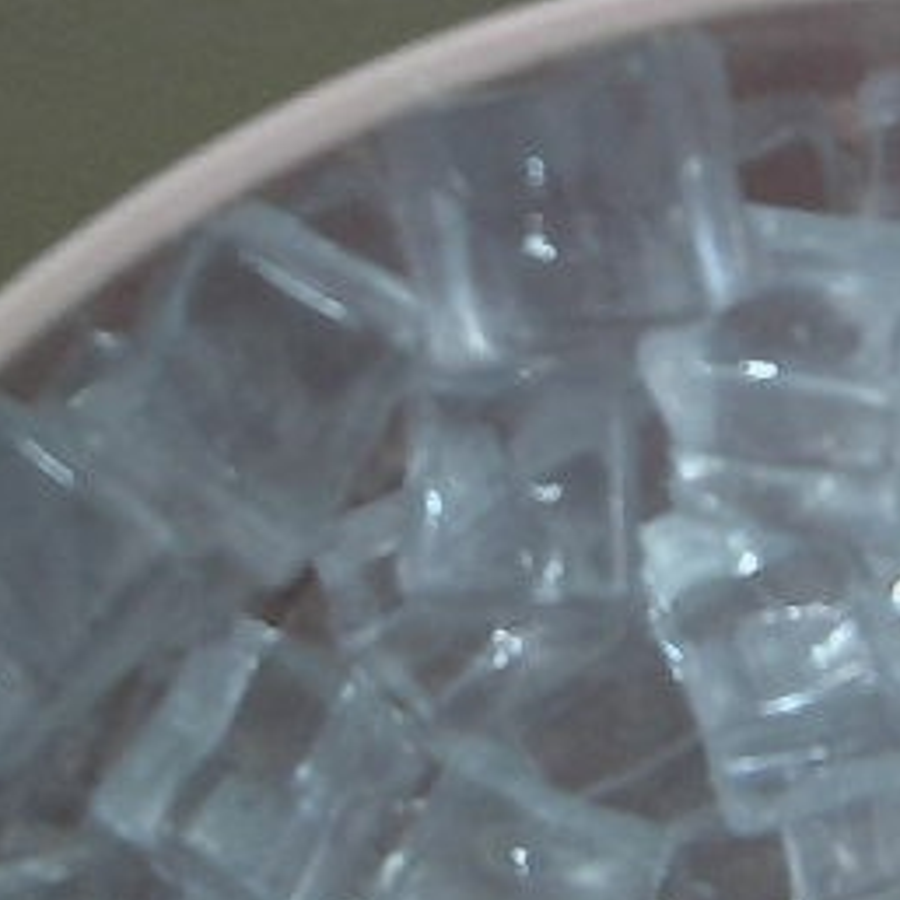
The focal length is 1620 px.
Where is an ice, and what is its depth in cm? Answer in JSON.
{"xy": [565, 204], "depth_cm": 12.4}
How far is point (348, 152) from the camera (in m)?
0.111
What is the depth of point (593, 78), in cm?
11.4
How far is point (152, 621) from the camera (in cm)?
13.0
